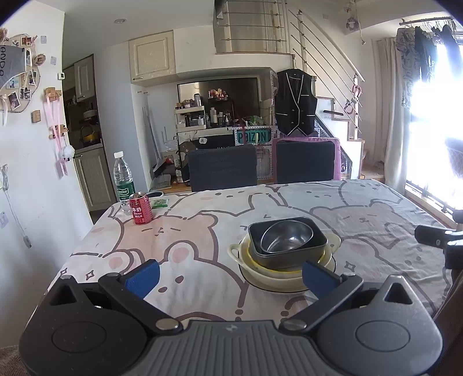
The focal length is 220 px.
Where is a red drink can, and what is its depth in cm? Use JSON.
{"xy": [140, 208], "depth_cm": 64.2}
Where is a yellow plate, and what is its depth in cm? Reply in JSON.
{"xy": [255, 262], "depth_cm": 37.7}
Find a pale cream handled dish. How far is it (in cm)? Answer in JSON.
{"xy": [282, 278], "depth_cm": 34.5}
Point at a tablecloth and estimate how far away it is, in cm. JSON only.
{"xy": [185, 231], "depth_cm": 61.3}
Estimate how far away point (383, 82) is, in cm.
220.0
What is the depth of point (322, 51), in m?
1.78
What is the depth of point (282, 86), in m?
1.92
